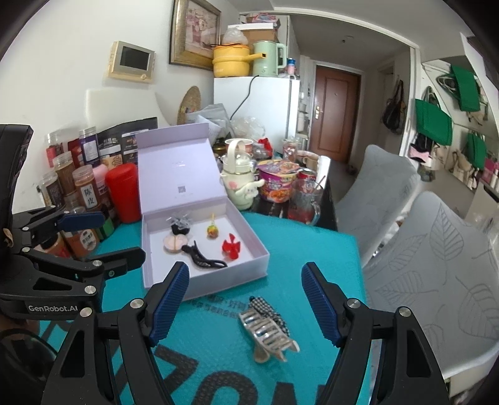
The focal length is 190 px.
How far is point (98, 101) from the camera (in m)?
0.415
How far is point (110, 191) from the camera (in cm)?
41.6
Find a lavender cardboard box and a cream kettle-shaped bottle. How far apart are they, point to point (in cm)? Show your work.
Lavender cardboard box: pixel (179, 176), depth ≈ 47.8 cm
Cream kettle-shaped bottle: pixel (238, 173), depth ≈ 48.6 cm
Offset across the image ≈ 15.4 cm
Depth offset = 48.6 − 47.8 = 0.8 cm
Total distance = √(offset across the image² + depth offset²) = √(15.4² + 0.8²) = 15.4 cm
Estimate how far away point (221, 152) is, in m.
0.686
